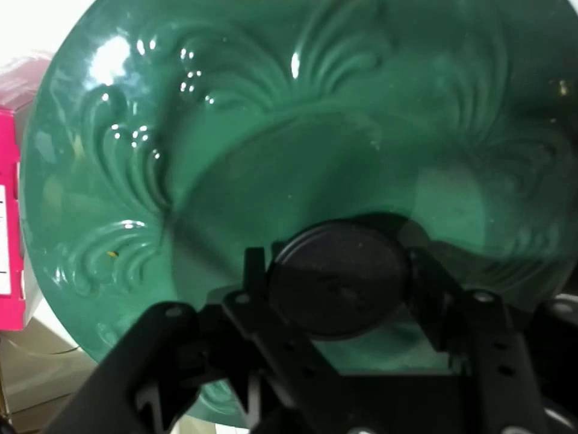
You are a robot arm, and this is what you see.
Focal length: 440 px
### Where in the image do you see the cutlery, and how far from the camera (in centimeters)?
I'd need a view that shows the cutlery, and this one doesn't.

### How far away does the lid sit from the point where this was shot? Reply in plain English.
Estimated at 15.3 centimetres.

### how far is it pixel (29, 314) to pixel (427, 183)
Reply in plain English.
Straight line: 21.6 centimetres.

